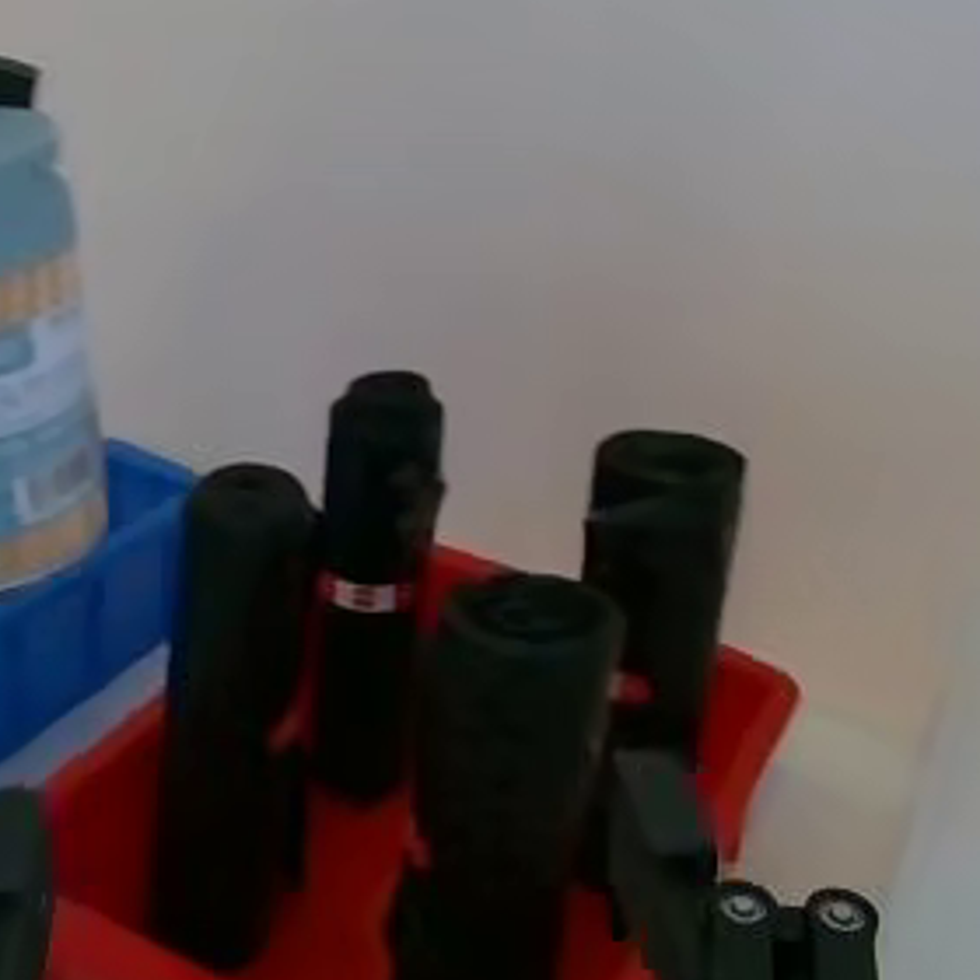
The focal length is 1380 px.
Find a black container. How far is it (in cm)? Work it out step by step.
Location: (229, 785)
Edges: (167, 711), (286, 721)
Size in the image = √((286 − 167)² + (721 − 711)²) = 119 px
True size ≈ 3.4 cm
Distance from the camera = focal length × true size / size in the image = 1380 × 3.4 / 119 = 39.4 cm
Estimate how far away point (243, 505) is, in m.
0.372
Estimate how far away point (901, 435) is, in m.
0.527
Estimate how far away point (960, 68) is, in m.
0.477
